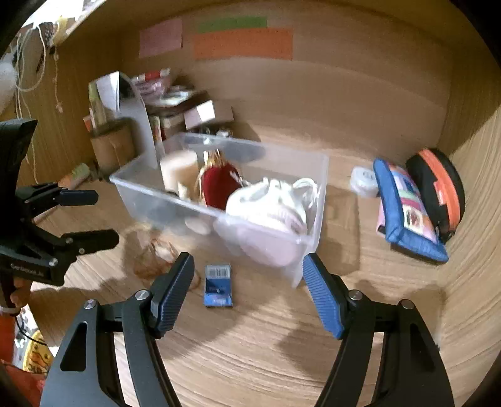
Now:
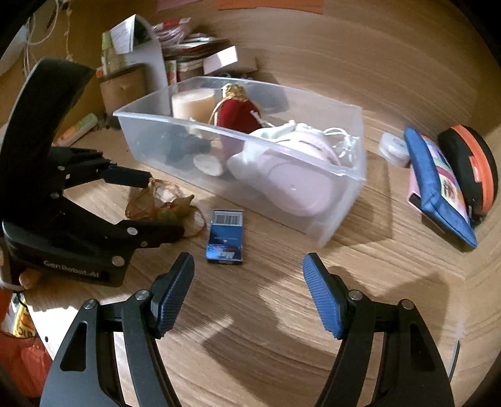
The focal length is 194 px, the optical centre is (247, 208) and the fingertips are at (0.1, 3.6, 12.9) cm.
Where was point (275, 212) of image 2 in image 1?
[254, 264]
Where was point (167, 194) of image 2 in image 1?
[165, 252]
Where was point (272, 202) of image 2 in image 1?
[252, 258]
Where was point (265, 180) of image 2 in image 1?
[244, 240]
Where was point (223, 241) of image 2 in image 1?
[216, 290]
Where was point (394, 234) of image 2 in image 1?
[362, 266]
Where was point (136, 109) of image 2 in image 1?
[130, 174]
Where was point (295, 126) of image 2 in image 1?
[268, 185]
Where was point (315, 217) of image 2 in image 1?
[286, 267]
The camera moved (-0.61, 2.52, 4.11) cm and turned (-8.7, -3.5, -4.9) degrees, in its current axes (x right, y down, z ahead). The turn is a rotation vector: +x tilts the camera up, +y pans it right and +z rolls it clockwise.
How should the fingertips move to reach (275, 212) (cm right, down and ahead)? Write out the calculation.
Match in image 1: (254, 264)
Lens distortion: too large to triangulate
Depth by eye ≈ 15.8 cm
Right of the camera = (x - centre x) * depth / focal length = (275 - 247) * 15.8 / 194 = 2.3 cm
Down from the camera = (y - centre y) * depth / focal length = (212 - 208) * 15.8 / 194 = 0.3 cm
Offset = (right, down, depth) - fingertips = (2.3, 0.3, 15.8) - (0.1, 3.6, 12.9) = (2.2, -3.3, 2.9) cm
Would the fingertips close on that exact spot? no
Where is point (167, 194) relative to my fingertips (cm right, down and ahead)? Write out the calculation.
Match in image 1: (165, 252)
Lens distortion: too large to triangulate
Depth by eye ≈ 18.5 cm
Right of the camera ≈ -8.1 cm
Down from the camera ≈ -1.4 cm
Offset = (right, down, depth) - fingertips = (-8.1, -1.4, 18.5) - (0.1, 3.6, 12.9) = (-8.2, -5.0, 5.6) cm
Would the fingertips close on that exact spot? no
